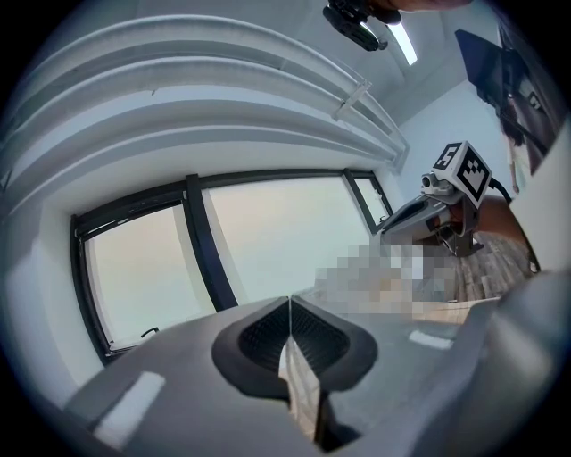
Input: Determine whether pixel (x=333, y=126) is located at a distance greater than 2400 millimeters from the camera.
A) Yes
B) No
Output: B)
Input: Which has the larger depth value, pixel (x=311, y=211) or pixel (x=232, y=120)?
A) pixel (x=232, y=120)
B) pixel (x=311, y=211)
Output: B)
Input: Find the real distance, not the image one, between pixel (x=211, y=227) and pixel (x=333, y=126).
A) 2274 millimeters
B) 1342 millimeters
Output: B)
Input: Is pixel (x=315, y=154) less than 2000 millimeters from the camera?
A) No
B) Yes
Output: B)
Input: Which is the closer of the two, pixel (x=211, y=227) or pixel (x=229, y=148)?
A) pixel (x=211, y=227)
B) pixel (x=229, y=148)
Output: B)
Input: So how far away from us is pixel (x=371, y=199) in this picture?
A) 1792 millimeters
B) 2784 millimeters
Output: A)
Input: Kindly provide the distance between pixel (x=229, y=148) and pixel (x=371, y=199).
A) 1934 millimeters
B) 929 millimeters
C) 446 millimeters
Output: A)
